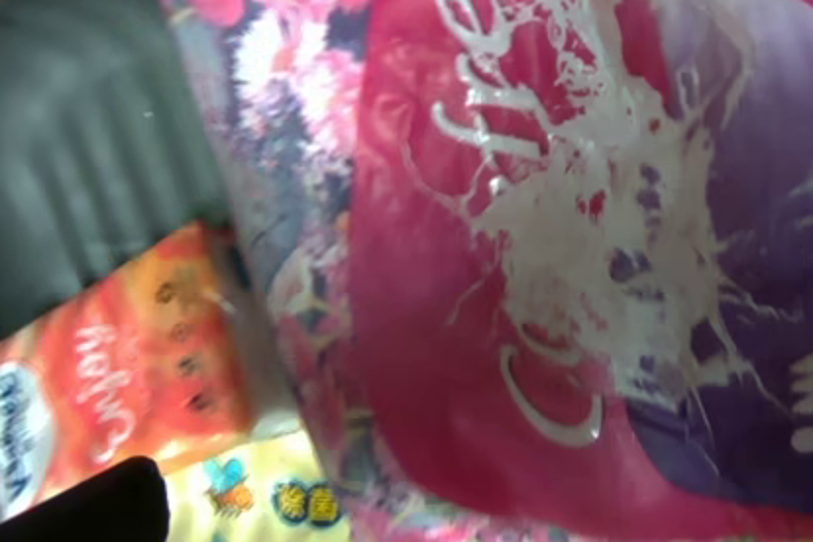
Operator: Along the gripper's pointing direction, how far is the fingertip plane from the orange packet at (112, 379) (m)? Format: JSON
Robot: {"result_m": 0.054}
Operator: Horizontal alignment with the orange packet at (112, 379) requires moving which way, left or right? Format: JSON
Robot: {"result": "left"}
